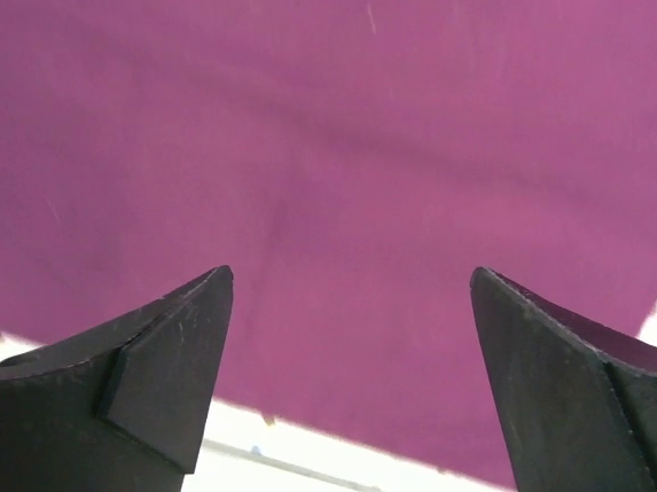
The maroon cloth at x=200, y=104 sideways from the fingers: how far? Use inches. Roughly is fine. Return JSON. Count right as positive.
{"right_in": -4}
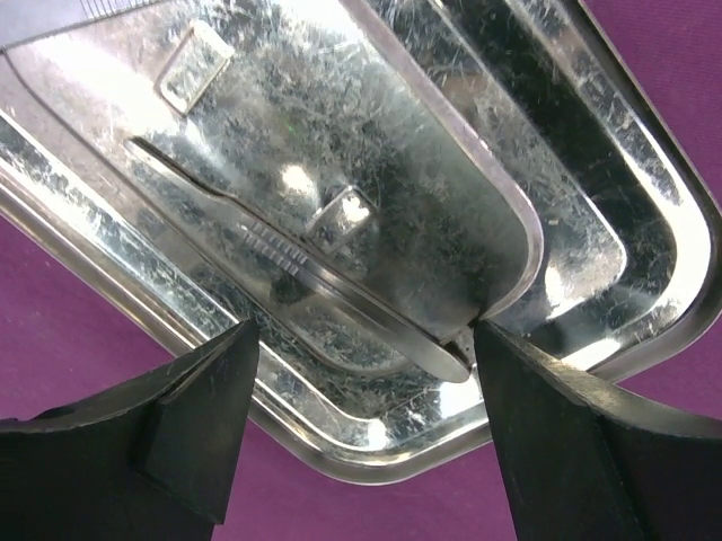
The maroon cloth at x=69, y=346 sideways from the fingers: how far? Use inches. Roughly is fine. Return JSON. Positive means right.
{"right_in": -5}
